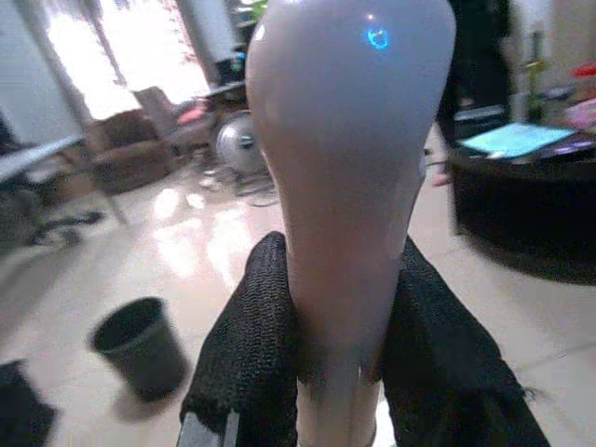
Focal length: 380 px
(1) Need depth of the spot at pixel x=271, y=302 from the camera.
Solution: roughly 6.4cm
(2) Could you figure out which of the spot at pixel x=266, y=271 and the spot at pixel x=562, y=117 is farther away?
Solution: the spot at pixel x=562, y=117
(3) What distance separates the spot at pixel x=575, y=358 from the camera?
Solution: roughly 89.1cm
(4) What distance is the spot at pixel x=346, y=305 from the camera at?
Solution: roughly 6.3cm
